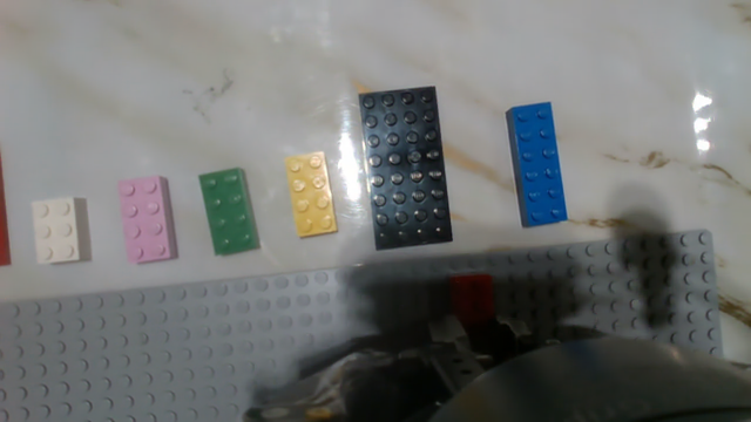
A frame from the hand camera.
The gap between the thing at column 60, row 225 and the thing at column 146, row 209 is 1.4 centimetres.
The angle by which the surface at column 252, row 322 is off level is 0 degrees.
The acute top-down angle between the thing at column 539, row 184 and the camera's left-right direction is 81 degrees.
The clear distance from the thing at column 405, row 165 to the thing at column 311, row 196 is 1.5 centimetres.
